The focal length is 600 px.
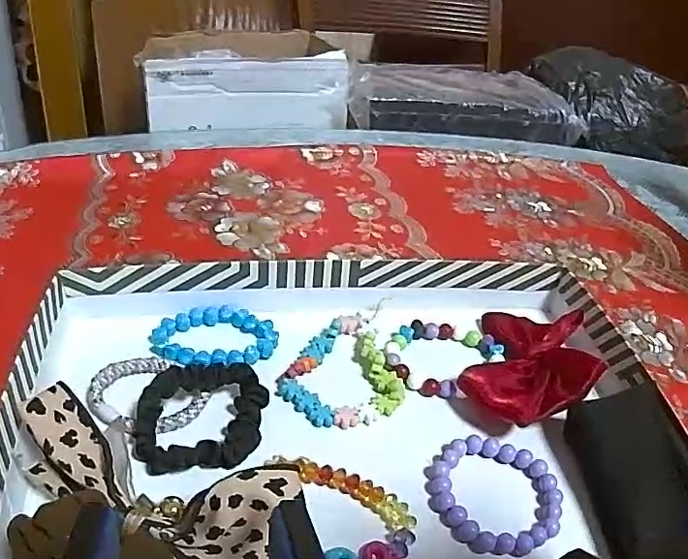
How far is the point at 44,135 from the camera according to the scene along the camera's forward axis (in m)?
1.200

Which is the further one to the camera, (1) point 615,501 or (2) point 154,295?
(2) point 154,295

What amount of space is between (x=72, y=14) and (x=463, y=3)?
2.330 feet

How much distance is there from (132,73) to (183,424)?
886 mm

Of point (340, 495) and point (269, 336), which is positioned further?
point (269, 336)

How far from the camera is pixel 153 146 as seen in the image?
0.626 m

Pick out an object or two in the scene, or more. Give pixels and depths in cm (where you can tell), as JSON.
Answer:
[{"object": "striped tray", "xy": [292, 275], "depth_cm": 35.8}, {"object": "leopard-print bow", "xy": [234, 499], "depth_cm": 20.1}, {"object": "blue bead bracelet", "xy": [214, 339]}, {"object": "black scrunchie", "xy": [200, 417], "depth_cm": 28.8}]

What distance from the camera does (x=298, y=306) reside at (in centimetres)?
36.8

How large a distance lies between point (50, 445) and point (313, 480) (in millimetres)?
119

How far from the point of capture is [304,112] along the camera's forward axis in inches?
29.31

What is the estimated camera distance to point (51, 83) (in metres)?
1.013

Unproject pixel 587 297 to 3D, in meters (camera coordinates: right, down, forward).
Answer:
(0.159, 0.007, 0.365)

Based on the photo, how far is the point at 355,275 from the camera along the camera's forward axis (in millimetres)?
366

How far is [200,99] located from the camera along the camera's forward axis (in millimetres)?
712

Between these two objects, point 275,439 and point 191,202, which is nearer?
point 275,439

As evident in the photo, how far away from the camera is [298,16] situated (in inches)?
37.05

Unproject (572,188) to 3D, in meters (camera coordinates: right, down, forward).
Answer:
(0.257, -0.105, 0.627)

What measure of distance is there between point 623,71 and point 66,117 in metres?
1.032
